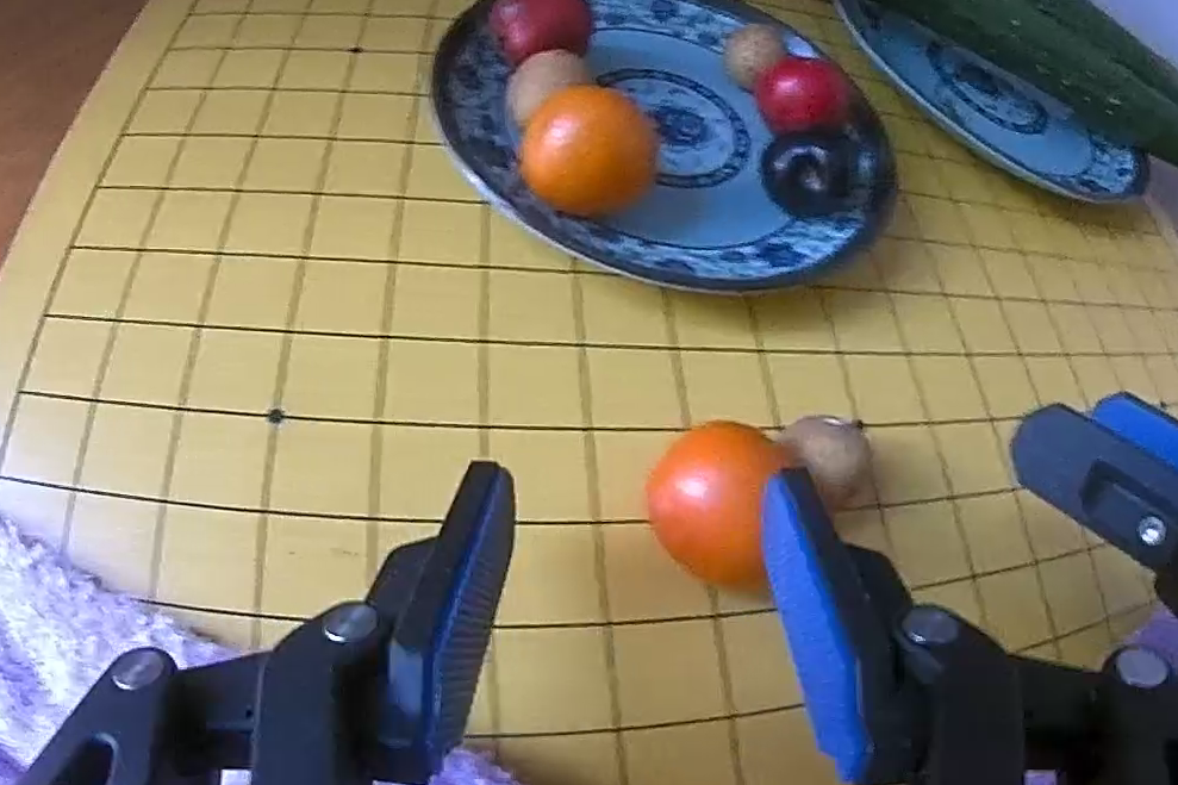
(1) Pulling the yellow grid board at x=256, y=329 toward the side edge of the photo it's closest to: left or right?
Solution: left
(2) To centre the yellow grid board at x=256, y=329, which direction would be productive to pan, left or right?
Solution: left
